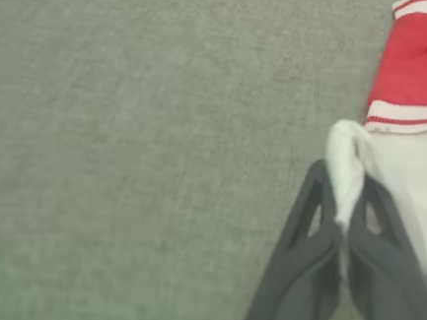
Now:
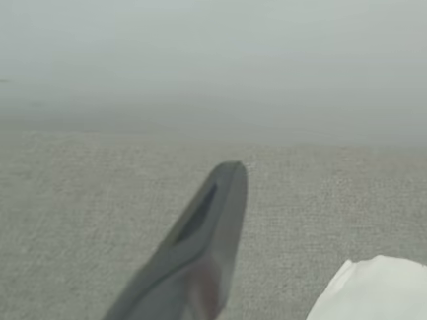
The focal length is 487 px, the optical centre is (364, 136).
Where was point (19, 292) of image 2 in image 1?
out of view
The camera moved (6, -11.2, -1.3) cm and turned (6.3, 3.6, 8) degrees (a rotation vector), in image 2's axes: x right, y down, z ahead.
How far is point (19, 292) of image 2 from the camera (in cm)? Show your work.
Same point in image 1: out of view, so can't triangulate
Depth by eye ≈ 23.5 cm
